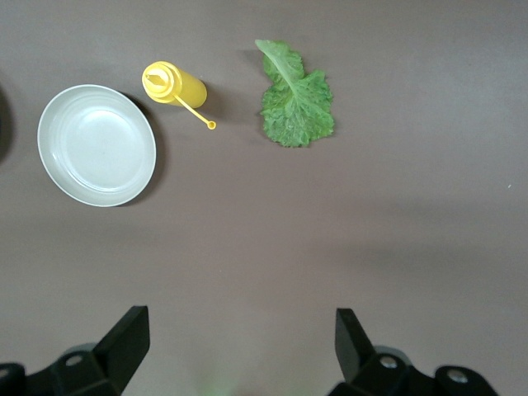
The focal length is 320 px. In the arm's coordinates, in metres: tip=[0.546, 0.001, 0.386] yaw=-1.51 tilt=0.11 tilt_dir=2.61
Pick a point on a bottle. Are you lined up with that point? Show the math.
Bottle: pixel (175, 84)
Spot straight below the gripper: (271, 187)
Error right in the image ~ -0.106 m
Error up in the image ~ 0.149 m
Image right, in the arm's axes = (cos(yaw), sin(yaw)) = (cos(-1.51), sin(-1.51)) = (0.061, -0.998)
Image up, in the arm's axes = (-sin(yaw), cos(yaw)) = (0.998, 0.061)
Move = error right * image right + error up * image up = -0.106 * (0.061, -0.998) + 0.149 * (0.998, 0.061) = (0.142, 0.115) m
New position = tip + move = (0.546, 0.001) + (0.142, 0.115) = (0.688, 0.116) m
Distance to move = sqrt(0.142**2 + 0.115**2) = 0.183 m
Lined up (within 0.02 m)? 0.183 >= 0.02, so no
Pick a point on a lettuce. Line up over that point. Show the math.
Lettuce: pixel (295, 97)
Spot straight below the gripper: (271, 187)
Error right in the image ~ 0.040 m
Error up in the image ~ 0.143 m
Image right, in the arm's axes = (cos(yaw), sin(yaw)) = (cos(-1.51), sin(-1.51)) = (0.061, -0.998)
Image up, in the arm's axes = (-sin(yaw), cos(yaw)) = (0.998, 0.061)
Move = error right * image right + error up * image up = 0.040 * (0.061, -0.998) + 0.143 * (0.998, 0.061) = (0.145, -0.031) m
New position = tip + move = (0.546, 0.001) + (0.145, -0.031) = (0.691, -0.030) m
Distance to move = sqrt(0.145**2 + (-0.031)**2) = 0.148 m
Lined up to begin with (within 0.02 m)? 0.148 >= 0.02, so no
